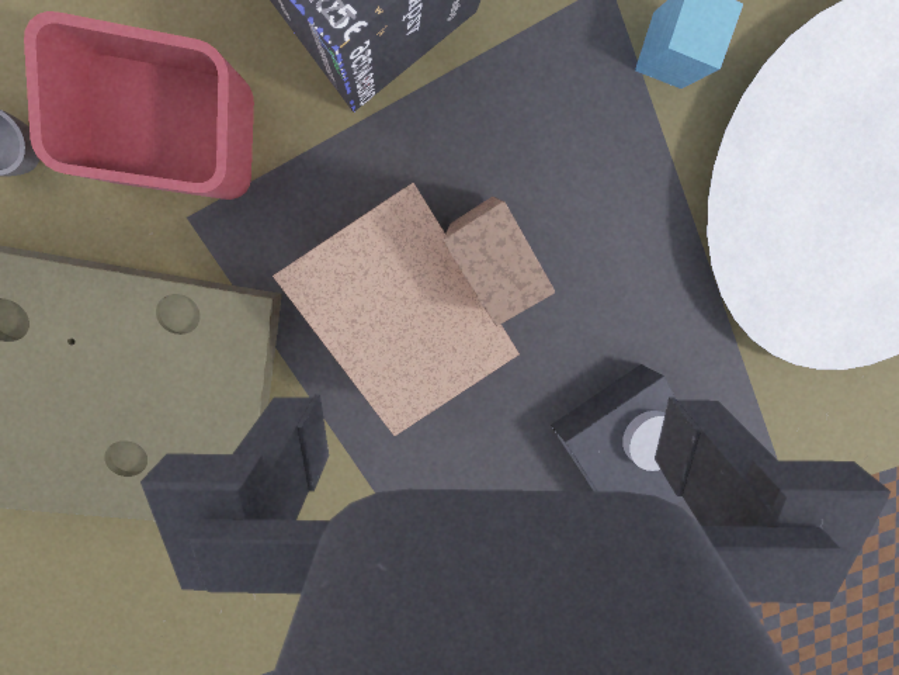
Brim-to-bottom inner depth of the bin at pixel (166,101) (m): 0.036
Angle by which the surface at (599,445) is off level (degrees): 0
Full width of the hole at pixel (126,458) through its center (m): 0.024
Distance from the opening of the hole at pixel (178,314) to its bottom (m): 0.004
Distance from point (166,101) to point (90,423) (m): 0.189
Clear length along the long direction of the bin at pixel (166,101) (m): 0.077
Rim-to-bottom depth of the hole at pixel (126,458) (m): 0.005
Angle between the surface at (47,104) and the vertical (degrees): 1
